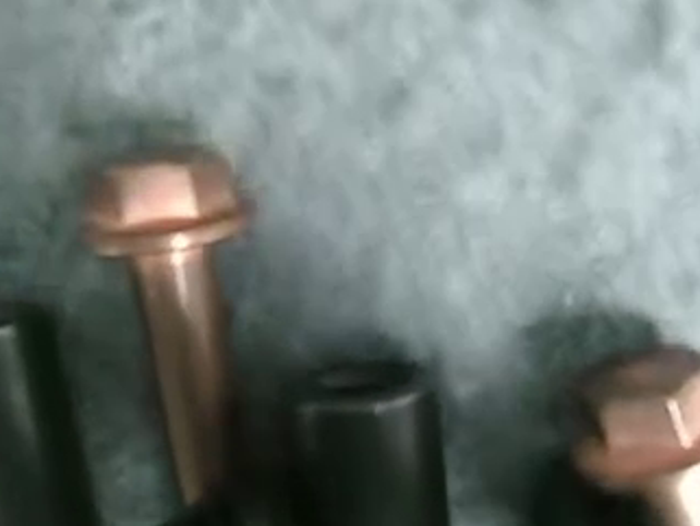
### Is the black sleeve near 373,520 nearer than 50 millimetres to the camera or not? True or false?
False

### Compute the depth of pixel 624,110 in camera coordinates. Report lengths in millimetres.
94

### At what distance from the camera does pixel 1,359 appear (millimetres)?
103

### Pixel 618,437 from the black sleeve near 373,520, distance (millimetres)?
26

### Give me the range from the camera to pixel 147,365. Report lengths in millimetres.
106

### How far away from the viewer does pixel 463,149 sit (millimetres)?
97

